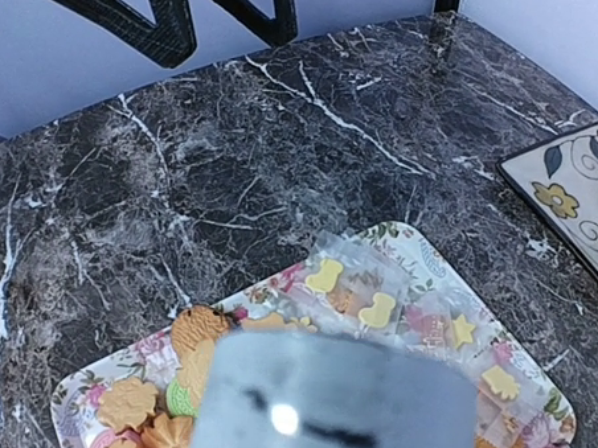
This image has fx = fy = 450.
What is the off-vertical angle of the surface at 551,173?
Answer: 79 deg
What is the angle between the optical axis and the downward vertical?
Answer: 39 deg
